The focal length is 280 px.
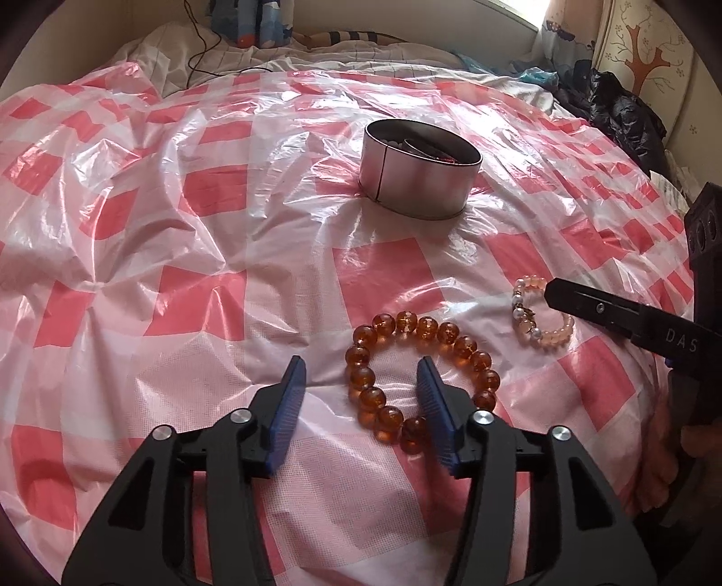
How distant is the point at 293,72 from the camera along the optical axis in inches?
17.43

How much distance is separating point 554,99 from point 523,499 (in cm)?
127.6

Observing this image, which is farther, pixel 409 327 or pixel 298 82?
pixel 298 82

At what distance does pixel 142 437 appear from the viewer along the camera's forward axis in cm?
7.5

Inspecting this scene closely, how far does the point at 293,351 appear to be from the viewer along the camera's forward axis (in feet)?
0.40

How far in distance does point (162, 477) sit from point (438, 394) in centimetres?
9.2

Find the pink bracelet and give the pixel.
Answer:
[541,336]

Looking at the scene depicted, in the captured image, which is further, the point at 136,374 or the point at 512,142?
the point at 512,142

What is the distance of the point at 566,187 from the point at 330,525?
0.43 m

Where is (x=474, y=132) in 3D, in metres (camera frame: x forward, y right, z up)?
(0.354, 0.181, 0.252)

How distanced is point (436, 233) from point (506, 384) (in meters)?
0.11

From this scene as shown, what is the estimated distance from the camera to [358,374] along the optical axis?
115mm

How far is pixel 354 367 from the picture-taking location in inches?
4.67

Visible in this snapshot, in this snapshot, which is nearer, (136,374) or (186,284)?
(136,374)

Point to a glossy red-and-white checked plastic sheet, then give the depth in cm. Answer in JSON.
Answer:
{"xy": [180, 203], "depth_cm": 17.2}

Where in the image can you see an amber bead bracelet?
(423, 329)

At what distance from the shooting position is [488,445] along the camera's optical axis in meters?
0.06

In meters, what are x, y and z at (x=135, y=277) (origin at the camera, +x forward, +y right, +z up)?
(0.132, -0.139, 0.010)

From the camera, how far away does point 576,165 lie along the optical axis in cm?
34.8

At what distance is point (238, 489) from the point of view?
4.9 centimetres
